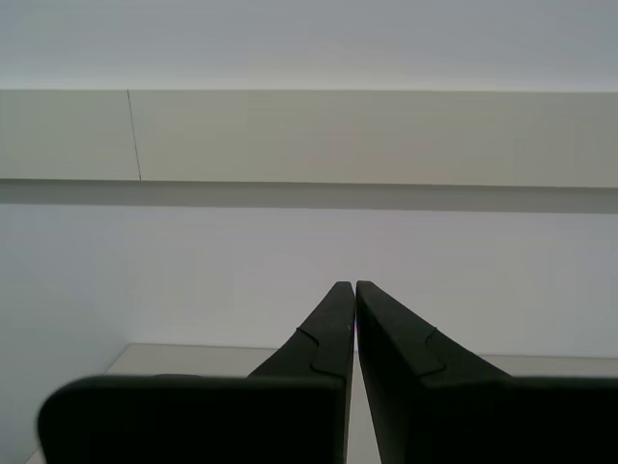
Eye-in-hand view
Is the gap between the camera and pixel column 404, row 445 smaller than 1 in?
a) No b) Yes
a)

What's the spatial distance between pixel column 479, row 233 and pixel column 236, row 294?
a) 24.6 in b) 14.2 in c) 42.7 in
b)

Under 28 in from the camera, pixel column 373, row 163?
a) Yes b) No
a)

At what distance from the camera does pixel column 345, row 153 appear?
a) 11.7 in b) 7.5 in c) 18.2 in
c)

In the actual world, pixel column 255, row 162 is how far from pixel column 345, row 153?
a) 0.9 in b) 2.0 in c) 4.4 in
c)

Work out how far pixel column 255, row 162 is from the camera's viewpoint.
a) 18.5 in b) 12.5 in
a)

Is pixel column 463, row 175 nearer to the point the photo was taken from than pixel column 236, row 294?
a) No b) Yes
b)

